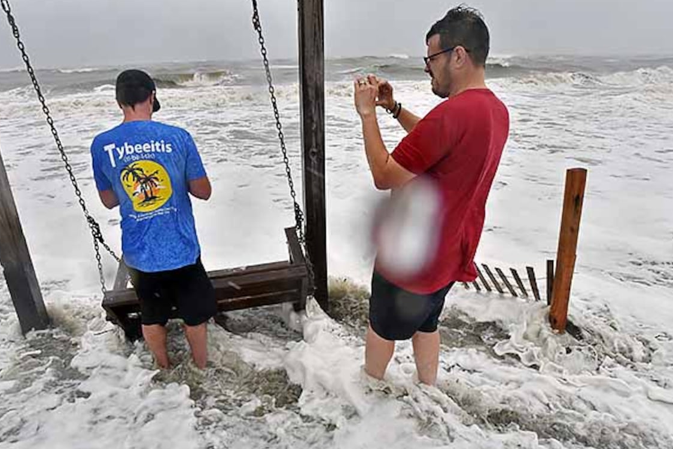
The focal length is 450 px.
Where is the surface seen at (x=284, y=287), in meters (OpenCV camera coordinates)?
(-0.40, 0.49, 3.37)

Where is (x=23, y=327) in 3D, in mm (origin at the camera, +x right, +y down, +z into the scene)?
(-2525, 830, 3406)

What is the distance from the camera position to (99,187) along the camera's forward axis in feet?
7.94

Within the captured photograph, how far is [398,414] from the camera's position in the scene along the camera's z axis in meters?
2.58

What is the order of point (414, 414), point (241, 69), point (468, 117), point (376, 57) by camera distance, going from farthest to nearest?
point (376, 57) → point (241, 69) → point (414, 414) → point (468, 117)

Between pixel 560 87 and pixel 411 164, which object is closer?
pixel 411 164

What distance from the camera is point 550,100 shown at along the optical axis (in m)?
19.9

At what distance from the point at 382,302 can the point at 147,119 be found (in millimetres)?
1556

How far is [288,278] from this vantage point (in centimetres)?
328

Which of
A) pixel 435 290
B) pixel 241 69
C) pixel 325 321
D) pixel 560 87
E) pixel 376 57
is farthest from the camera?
pixel 376 57

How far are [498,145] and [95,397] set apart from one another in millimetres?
2826

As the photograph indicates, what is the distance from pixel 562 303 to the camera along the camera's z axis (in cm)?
353

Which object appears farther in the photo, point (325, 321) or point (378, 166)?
point (325, 321)

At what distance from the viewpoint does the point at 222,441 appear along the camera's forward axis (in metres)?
2.47

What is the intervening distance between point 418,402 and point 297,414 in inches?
29.0

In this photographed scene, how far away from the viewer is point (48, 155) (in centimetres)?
1080

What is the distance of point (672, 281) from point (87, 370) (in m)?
5.43

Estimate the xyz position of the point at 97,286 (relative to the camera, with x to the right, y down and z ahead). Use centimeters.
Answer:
(-256, 67, 459)

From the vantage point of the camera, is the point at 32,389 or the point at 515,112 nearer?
the point at 32,389

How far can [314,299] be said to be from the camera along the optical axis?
383 cm

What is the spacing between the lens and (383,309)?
2285mm

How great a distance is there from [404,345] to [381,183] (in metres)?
1.93

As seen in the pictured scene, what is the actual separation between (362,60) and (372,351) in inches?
1571
